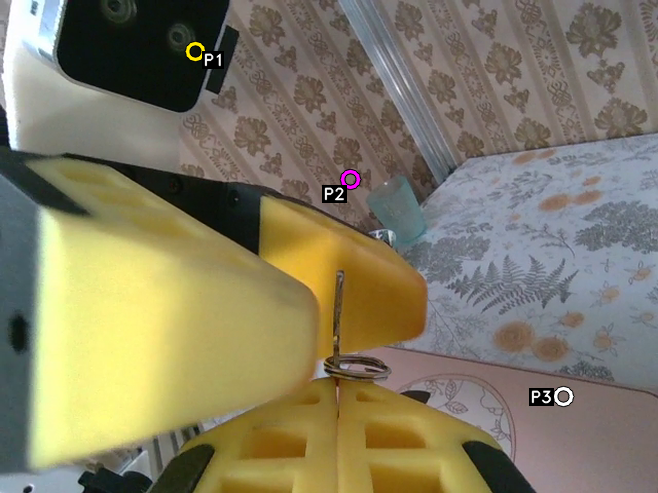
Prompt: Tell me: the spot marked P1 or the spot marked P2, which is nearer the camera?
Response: the spot marked P1

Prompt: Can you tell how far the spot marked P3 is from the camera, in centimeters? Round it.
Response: 24 cm

